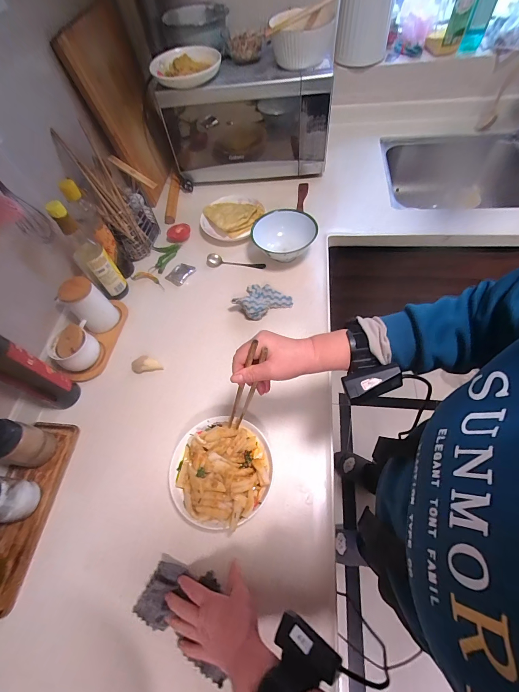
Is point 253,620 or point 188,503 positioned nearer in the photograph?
point 253,620

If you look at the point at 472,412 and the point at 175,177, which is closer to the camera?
the point at 472,412

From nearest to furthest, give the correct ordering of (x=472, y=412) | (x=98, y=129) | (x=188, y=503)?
(x=472, y=412), (x=188, y=503), (x=98, y=129)

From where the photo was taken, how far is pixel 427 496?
25.0 centimetres

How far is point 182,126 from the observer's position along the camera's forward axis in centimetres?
116.0

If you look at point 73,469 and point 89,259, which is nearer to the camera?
point 73,469

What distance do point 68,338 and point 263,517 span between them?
511 millimetres

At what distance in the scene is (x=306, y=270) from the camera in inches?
30.19

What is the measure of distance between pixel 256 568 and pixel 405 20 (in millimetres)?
1476

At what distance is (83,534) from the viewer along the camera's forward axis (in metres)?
0.503

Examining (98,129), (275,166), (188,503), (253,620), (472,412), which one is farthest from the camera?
(275,166)

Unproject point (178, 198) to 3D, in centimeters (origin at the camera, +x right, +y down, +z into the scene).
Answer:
(-25.7, -46.6, 94.7)

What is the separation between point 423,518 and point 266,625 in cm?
32.8

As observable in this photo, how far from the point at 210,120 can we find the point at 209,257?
2.161 feet

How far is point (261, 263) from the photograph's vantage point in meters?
0.784

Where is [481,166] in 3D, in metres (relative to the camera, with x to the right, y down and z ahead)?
(0.810, -0.653, 1.092)

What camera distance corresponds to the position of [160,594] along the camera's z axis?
447 millimetres

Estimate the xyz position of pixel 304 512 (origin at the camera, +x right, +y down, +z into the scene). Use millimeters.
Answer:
(75, 276, 497)

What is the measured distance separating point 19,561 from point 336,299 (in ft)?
3.474

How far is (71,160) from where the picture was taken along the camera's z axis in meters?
0.668

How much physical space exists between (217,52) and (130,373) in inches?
31.03

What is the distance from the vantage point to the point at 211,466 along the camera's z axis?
0.494m

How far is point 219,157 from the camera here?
1.000 metres
